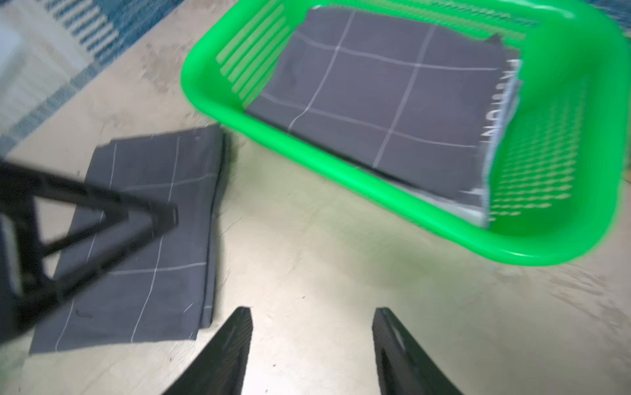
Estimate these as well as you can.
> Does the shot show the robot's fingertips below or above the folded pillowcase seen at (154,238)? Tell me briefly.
In the shot, the robot's fingertips are below the folded pillowcase seen at (154,238).
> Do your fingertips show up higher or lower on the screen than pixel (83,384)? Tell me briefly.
The fingertips are higher in the shot.
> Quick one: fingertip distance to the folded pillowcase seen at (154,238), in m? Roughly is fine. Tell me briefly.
approx 0.11 m
